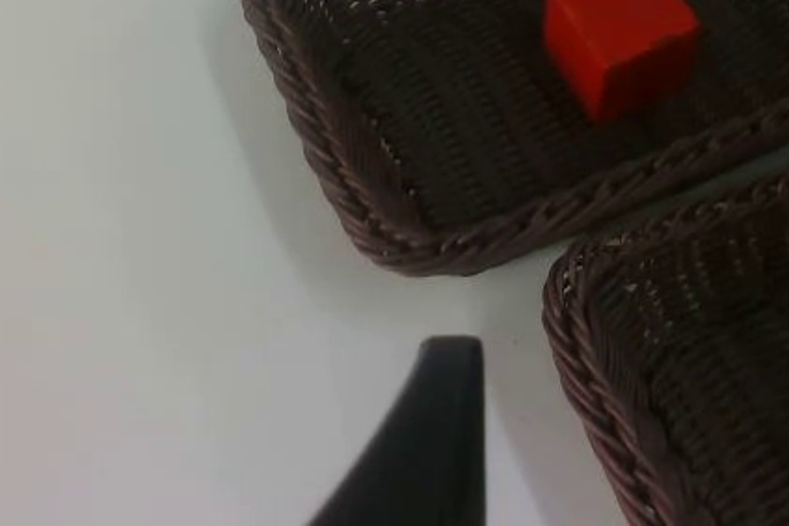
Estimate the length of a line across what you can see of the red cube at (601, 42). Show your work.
Real span ~ 6.5 cm
Opposite edges: (556, 65), (684, 1)
Apparent span = sqrt((684 - 556)**2 + (65 - 1)**2) = 143 px
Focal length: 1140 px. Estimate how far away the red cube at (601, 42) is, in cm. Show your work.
Distance = focal length * real span / apparent span = 1140 * 6.5 / 143 = 51.8 cm
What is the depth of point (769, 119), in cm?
45.6
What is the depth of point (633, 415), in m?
0.406
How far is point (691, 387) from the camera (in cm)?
45.0
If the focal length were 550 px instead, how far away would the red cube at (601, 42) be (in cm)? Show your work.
Distance = focal length * real span / apparent span = 550 * 6.5 / 143 = 25.0 cm
